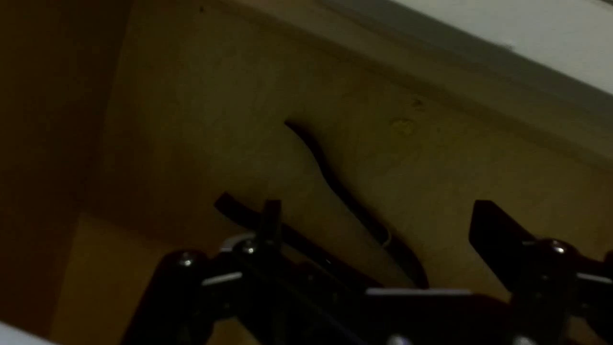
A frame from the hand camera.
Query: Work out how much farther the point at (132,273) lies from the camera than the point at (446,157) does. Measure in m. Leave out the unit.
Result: 0.034
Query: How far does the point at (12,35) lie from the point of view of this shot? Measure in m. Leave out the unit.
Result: 0.146
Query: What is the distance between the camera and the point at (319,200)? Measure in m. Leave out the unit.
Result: 0.233
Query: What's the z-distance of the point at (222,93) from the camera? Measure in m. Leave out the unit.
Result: 0.219
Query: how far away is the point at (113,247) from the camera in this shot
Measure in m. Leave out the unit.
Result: 0.251
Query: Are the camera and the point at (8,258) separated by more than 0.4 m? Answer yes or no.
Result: No
